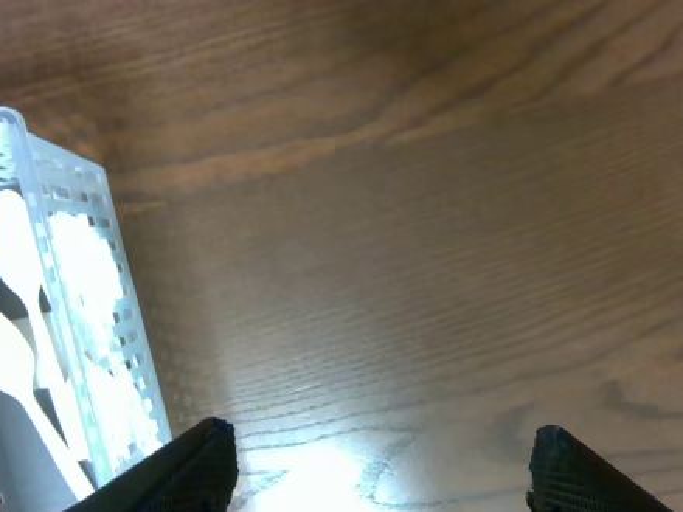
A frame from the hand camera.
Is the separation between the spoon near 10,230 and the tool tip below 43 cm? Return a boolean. True
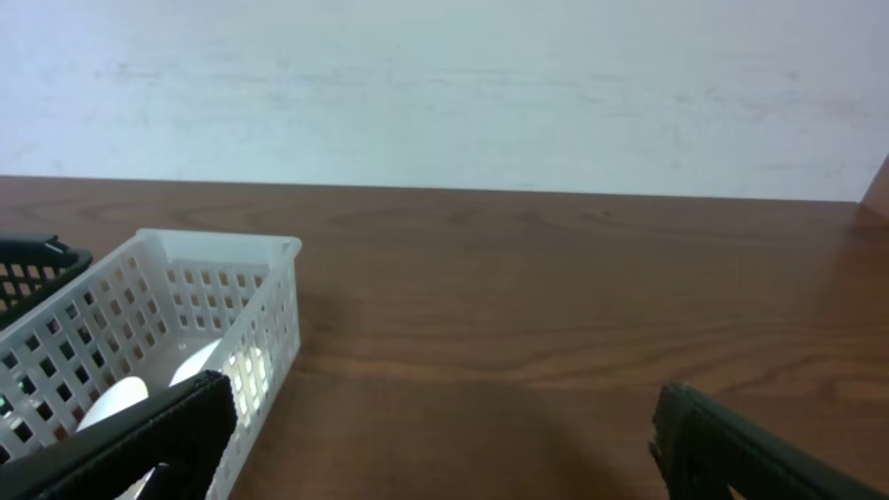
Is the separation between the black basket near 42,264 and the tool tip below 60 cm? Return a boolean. True
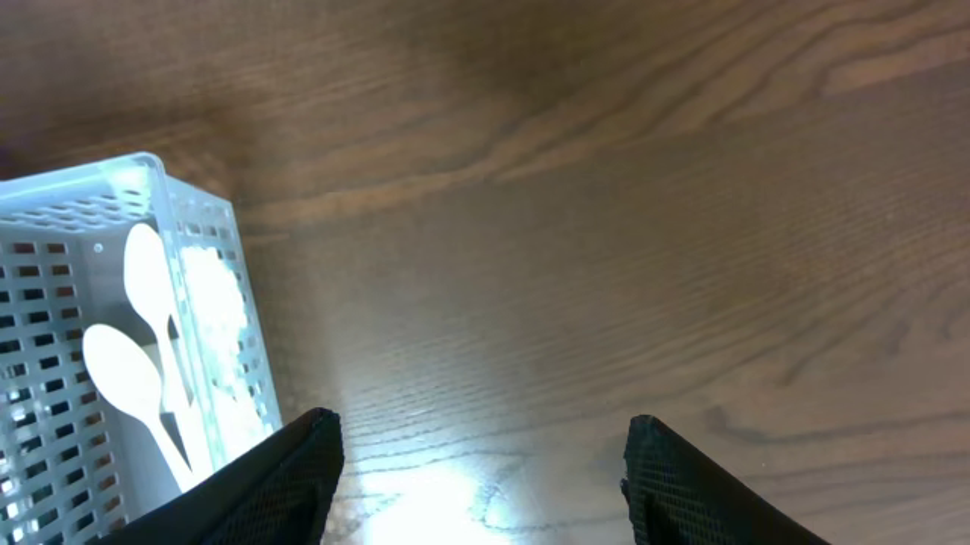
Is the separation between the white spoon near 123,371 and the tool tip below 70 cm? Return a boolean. True
